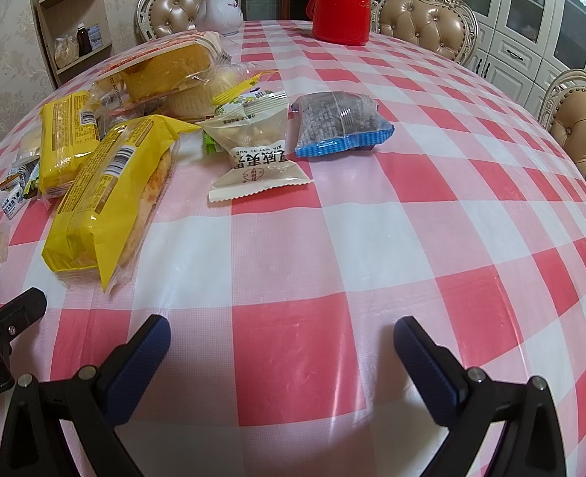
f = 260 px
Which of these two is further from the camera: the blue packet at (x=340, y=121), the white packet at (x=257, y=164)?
blue packet

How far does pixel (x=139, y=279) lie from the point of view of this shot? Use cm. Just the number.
12.0

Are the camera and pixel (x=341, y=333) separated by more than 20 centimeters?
No.

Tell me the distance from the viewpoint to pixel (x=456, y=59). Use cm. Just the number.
74.7

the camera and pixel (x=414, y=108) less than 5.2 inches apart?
No.

